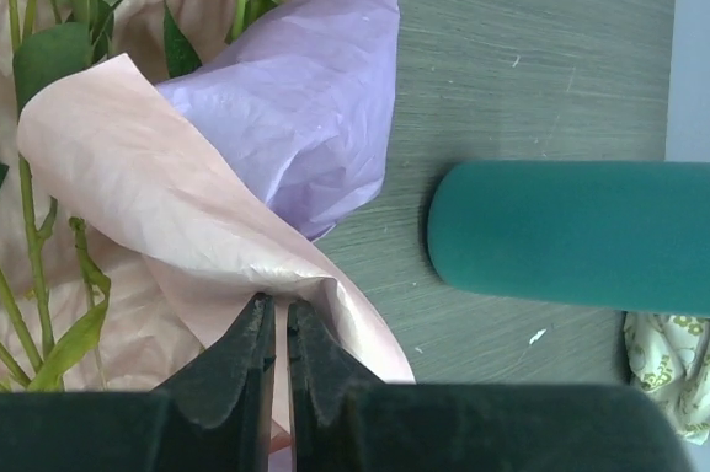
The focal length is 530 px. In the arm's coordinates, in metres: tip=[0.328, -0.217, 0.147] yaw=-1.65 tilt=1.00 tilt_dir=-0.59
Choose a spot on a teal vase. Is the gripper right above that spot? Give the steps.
Teal vase: at (646, 237)
Spot straight below the gripper: (128, 272)
Gap right in the image ≈ 0.217 m
Gap up in the image ≈ 0.015 m
Image right, in the arm's axes = (cos(yaw), sin(yaw)) = (cos(-1.65), sin(-1.65)) = (-0.079, -0.997)
Image up, in the arm's axes = (-sin(yaw), cos(yaw)) = (0.997, -0.079)
Move = gap right * image right + gap up * image up = 0.217 * (-0.079, -0.997) + 0.015 * (0.997, -0.079) = (-0.002, -0.218) m
New position = tip + move = (0.328, -0.217) + (-0.002, -0.218) = (0.326, -0.435) m
Distance to move = sqrt((-0.002)^2 + (-0.218)^2) = 0.218 m
Lined up (within 0.02 m)? 0.218 >= 0.02, so no
